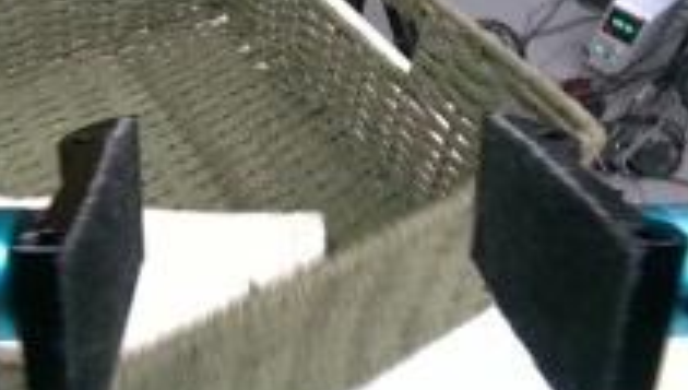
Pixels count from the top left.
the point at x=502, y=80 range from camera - 11.6 inches.
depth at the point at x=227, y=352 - 8.3 inches.
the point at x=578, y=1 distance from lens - 69.4 inches.
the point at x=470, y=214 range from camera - 9.7 inches.
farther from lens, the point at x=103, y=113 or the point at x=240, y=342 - The point at x=103, y=113.
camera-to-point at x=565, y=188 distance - 3.3 inches.
